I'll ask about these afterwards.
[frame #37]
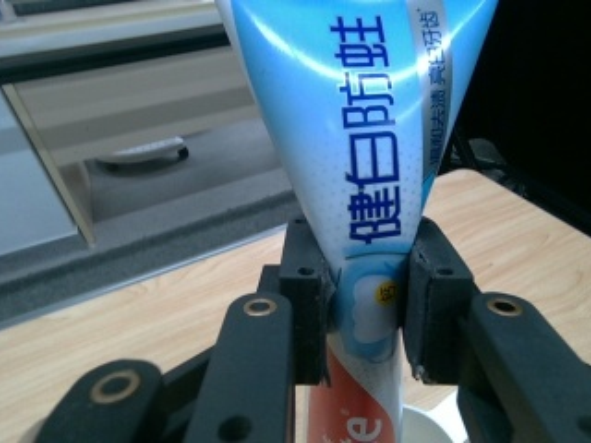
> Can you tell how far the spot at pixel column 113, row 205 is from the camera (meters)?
1.8
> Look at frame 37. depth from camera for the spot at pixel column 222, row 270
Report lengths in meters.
0.5
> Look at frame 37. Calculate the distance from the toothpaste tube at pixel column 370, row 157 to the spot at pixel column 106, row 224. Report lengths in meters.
1.8
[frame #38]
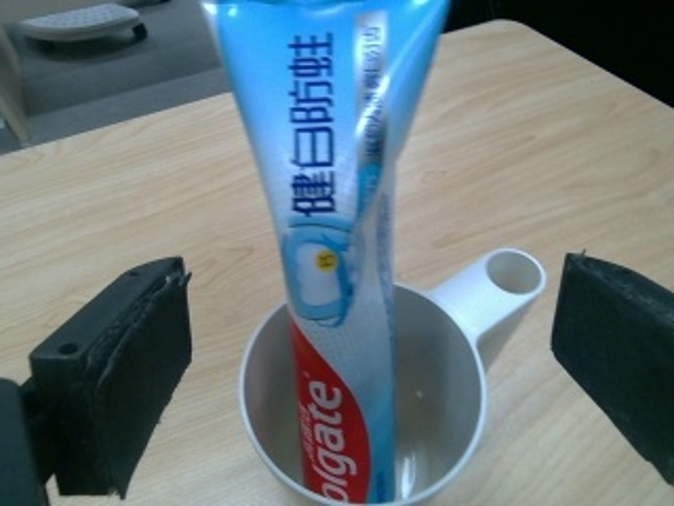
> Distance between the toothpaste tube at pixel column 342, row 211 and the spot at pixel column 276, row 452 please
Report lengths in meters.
0.1
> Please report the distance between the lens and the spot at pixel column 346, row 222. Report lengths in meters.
0.1
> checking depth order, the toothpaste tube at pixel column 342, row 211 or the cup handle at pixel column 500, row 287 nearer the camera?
toothpaste tube
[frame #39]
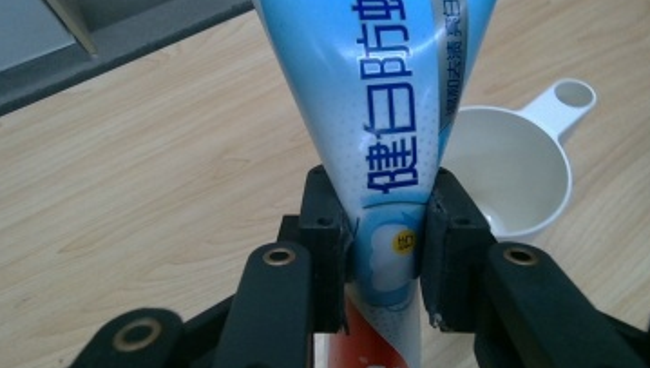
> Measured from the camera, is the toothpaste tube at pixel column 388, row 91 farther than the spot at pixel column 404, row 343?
no
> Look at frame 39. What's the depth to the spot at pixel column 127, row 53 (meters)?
1.4
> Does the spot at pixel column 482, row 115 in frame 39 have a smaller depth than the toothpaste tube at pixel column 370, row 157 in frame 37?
no
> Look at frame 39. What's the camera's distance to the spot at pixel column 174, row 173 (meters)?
0.3
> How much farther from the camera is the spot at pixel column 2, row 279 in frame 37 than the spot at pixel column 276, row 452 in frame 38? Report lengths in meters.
1.3
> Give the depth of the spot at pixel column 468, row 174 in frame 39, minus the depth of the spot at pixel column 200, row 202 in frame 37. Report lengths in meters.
-1.5
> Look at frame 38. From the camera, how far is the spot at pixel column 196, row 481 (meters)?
0.2
